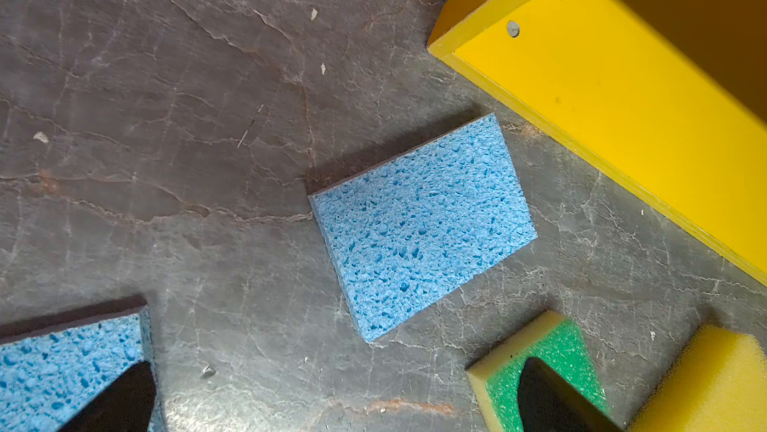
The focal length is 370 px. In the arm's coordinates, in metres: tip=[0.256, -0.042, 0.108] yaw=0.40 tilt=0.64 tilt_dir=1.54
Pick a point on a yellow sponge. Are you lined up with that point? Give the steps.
Yellow sponge: pixel (710, 425)
Where the gripper would land if lowered straight down: (279, 295)
Gap right in the picture ≈ 0.269 m
Gap up in the picture ≈ -0.086 m
Picture right, in the arm's axes = (cos(yaw), sin(yaw)) = (cos(0.40), sin(0.40)) = (0.921, 0.389)
Picture up, in the arm's axes = (-sin(yaw), cos(yaw)) = (-0.389, 0.921)
Move = gap right × picture right + gap up × picture up = 0.269 × (0.921, 0.389) + (-0.086) × (-0.389, 0.921) = (0.281, 0.025) m
New position = tip + move = (0.256, -0.042) + (0.281, 0.025) = (0.537, -0.017) m
Distance to move = √(0.281² + 0.025²) = 0.282 m
Lined up (within 0.02 m)? 0.282 ≥ 0.02, so no
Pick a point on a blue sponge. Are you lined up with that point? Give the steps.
Blue sponge: pixel (418, 223)
Where the gripper would land if lowered straight down: (279, 295)
Gap right in the picture ≈ 0.073 m
Gap up in the picture ≈ 0.033 m
Picture right, in the arm's axes = (cos(yaw), sin(yaw)) = (cos(0.40), sin(0.40)) = (0.921, 0.389)
Picture up, in the arm's axes = (-sin(yaw), cos(yaw)) = (-0.389, 0.921)
Move = gap right × picture right + gap up × picture up = 0.073 × (0.921, 0.389) + 0.033 × (-0.389, 0.921) = (0.054, 0.059) m
New position = tip + move = (0.256, -0.042) + (0.054, 0.059) = (0.310, 0.017) m
Distance to move = √(0.054² + 0.059²) = 0.080 m
Lined up (within 0.02 m)? 0.080 ≥ 0.02, so no
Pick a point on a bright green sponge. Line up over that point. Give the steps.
Bright green sponge: pixel (550, 340)
Where the gripper would land if lowered straight down: (279, 295)
Gap right in the picture ≈ 0.153 m
Gap up in the picture ≈ -0.030 m
Picture right, in the arm's axes = (cos(yaw), sin(yaw)) = (cos(0.40), sin(0.40)) = (0.921, 0.389)
Picture up, in the arm's axes = (-sin(yaw), cos(yaw)) = (-0.389, 0.921)
Move = gap right × picture right + gap up × picture up = 0.153 × (0.921, 0.389) + (-0.030) × (-0.389, 0.921) = (0.153, 0.032) m
New position = tip + move = (0.256, -0.042) + (0.153, 0.032) = (0.409, -0.010) m
Distance to move = √(0.153² + 0.032²) = 0.156 m
Lined up already (within 0.02 m)? 0.156 ≥ 0.02, so no
